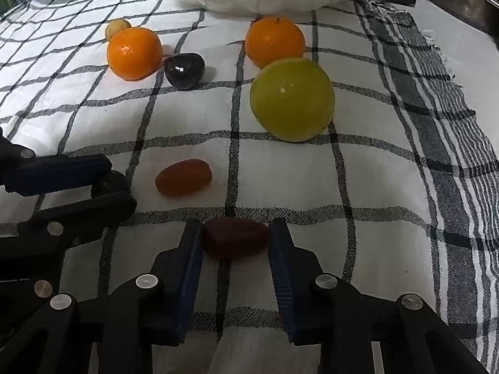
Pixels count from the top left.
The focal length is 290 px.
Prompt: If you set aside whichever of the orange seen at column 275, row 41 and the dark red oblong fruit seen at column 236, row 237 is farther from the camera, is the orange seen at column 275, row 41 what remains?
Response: no

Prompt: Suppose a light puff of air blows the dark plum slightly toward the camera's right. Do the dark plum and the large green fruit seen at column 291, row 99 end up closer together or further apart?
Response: closer together

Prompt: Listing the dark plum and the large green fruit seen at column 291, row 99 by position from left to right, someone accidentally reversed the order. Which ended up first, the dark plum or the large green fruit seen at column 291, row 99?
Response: the large green fruit

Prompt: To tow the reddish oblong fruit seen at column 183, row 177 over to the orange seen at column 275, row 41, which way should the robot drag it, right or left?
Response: right

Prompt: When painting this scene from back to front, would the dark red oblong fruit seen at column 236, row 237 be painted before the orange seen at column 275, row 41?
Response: no

